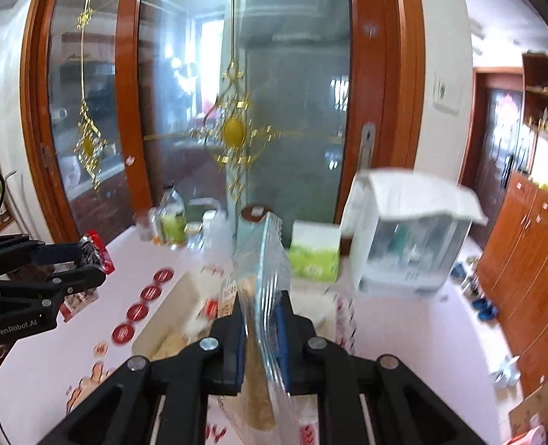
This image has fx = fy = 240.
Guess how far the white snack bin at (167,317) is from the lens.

about 0.394 m

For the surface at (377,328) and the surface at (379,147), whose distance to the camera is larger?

the surface at (379,147)

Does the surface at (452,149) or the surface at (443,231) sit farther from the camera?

the surface at (452,149)

